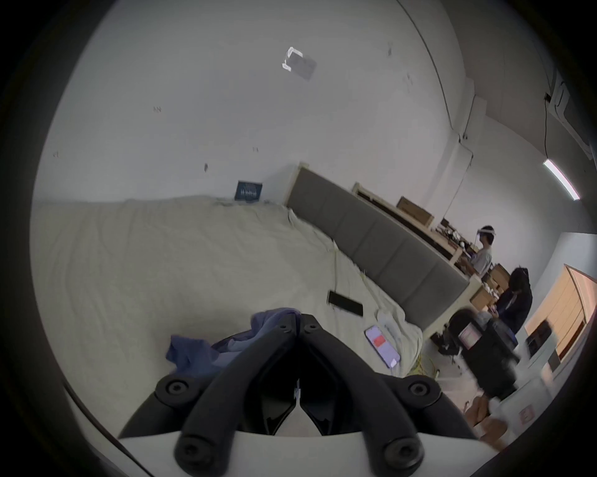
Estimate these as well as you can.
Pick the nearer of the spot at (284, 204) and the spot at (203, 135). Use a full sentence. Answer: Of the two, the spot at (284, 204) and the spot at (203, 135), the one nearest the camera is the spot at (203, 135).
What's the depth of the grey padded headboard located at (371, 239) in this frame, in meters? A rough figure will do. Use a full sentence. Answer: The depth of the grey padded headboard located at (371, 239) is 0.74 m.
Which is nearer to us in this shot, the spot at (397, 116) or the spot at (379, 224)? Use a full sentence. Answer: Measured from the camera, the closer of the spot at (397, 116) and the spot at (379, 224) is the spot at (379, 224).
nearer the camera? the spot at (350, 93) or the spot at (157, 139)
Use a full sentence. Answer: Of the spot at (350, 93) and the spot at (157, 139), the lower depth value goes to the spot at (157, 139).
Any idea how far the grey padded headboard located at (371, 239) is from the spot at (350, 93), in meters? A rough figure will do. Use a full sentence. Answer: Between the grey padded headboard located at (371, 239) and the spot at (350, 93), the distance is 1.16 m.
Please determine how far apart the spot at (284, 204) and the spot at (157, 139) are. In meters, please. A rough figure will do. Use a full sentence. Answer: The straight-line distance between the spot at (284, 204) and the spot at (157, 139) is 0.90 m.
